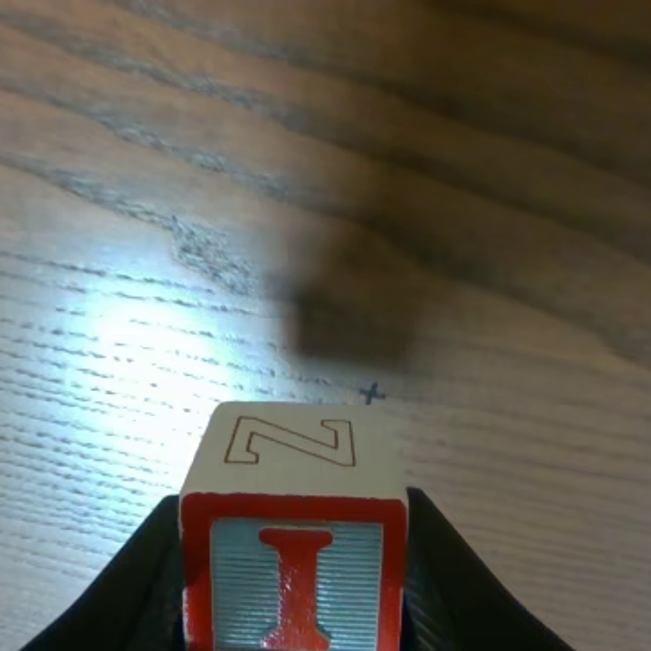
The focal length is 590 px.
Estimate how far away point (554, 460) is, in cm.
13.7
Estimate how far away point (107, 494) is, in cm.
15.1
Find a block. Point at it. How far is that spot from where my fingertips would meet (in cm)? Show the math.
Where the fingertips would meet: pixel (280, 538), depth ≈ 9.5 cm
Block: pixel (293, 498), depth ≈ 7.4 cm
Ahead = object depth - fingertip depth = 7.4 - 9.5 = -2.1 cm
Right of the fingertips ≈ 0.2 cm
Down from the fingertips ≈ -1.3 cm
Total distance = sqrt(ahead^2 + right^2 + down^2) = sqrt((-2.1)^2 + 0.2^2 + (-1.3)^2) = 2.5 cm
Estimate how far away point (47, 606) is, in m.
0.168
